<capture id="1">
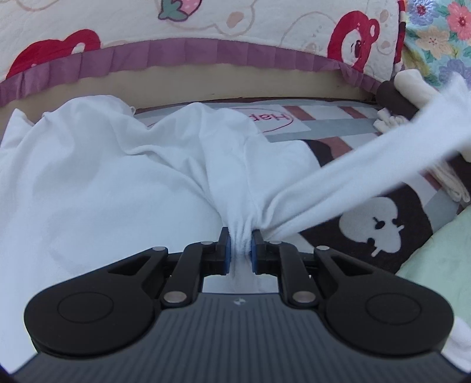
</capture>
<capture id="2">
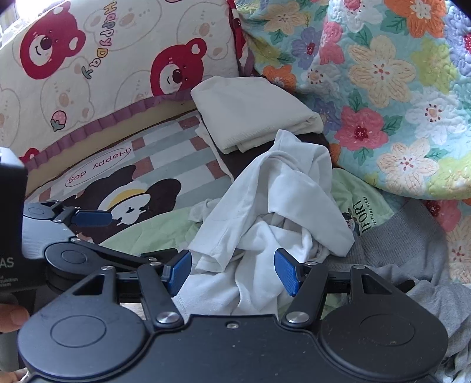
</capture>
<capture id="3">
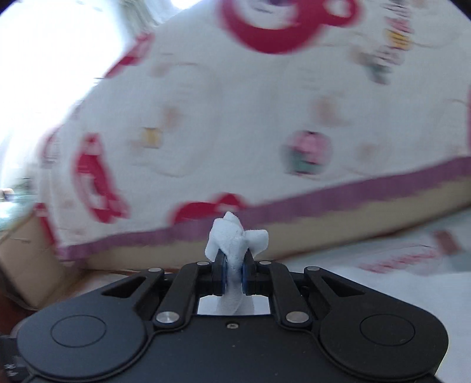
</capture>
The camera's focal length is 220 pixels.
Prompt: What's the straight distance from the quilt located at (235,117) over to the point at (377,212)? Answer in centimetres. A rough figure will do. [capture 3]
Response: 29 cm

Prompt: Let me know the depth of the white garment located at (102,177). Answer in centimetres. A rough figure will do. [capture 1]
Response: 21 cm

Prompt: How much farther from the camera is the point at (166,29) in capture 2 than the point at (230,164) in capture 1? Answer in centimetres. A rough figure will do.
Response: 28 cm

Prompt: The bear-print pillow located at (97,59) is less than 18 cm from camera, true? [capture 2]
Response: no

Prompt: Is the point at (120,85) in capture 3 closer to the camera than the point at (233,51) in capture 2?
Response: yes

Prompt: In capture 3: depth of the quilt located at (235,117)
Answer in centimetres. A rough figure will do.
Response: 34 cm

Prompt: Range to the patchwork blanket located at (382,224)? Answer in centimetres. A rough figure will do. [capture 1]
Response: 24 cm

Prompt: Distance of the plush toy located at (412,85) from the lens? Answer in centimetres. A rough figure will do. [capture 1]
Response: 34 cm

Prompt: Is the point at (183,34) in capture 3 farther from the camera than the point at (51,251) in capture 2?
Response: yes

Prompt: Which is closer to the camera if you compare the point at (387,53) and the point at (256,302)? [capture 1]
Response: the point at (256,302)

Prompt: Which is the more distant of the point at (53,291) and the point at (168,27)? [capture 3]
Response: the point at (53,291)

